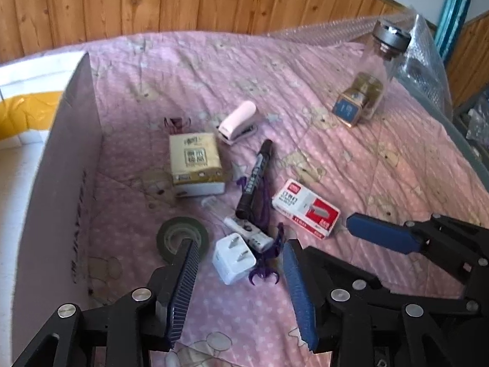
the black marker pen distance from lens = 23.6 centimeters
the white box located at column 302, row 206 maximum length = 7.0 centimeters
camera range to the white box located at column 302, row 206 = 26.2 centimeters
